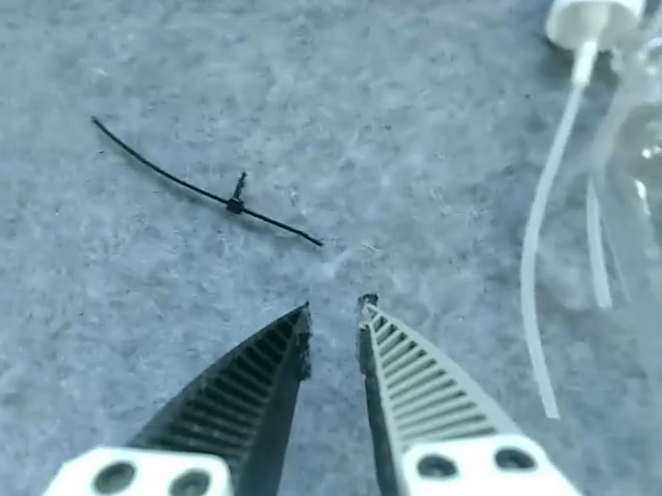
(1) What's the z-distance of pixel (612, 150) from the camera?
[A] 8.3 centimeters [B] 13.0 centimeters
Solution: [B] 13.0 centimeters
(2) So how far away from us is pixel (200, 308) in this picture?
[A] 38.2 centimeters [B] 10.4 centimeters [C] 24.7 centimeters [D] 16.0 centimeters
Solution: [D] 16.0 centimeters
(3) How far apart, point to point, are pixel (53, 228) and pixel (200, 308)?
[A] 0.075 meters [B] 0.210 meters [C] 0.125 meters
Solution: [A] 0.075 meters
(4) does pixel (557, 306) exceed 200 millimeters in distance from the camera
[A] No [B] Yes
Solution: [A] No
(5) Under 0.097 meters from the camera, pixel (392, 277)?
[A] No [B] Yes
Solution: [A] No
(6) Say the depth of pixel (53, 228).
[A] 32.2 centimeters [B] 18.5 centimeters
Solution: [B] 18.5 centimeters
